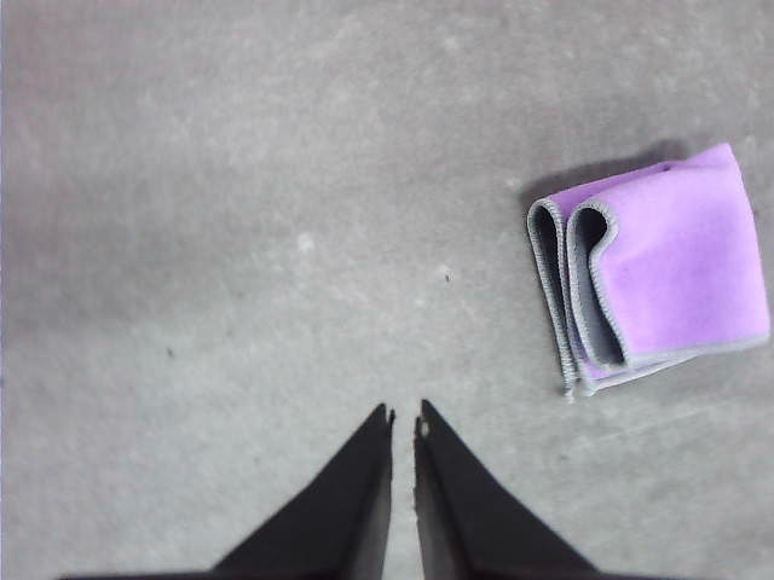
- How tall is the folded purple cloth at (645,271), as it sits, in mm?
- It stands 46 mm high.
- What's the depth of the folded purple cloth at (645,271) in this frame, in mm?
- 319 mm from the camera.
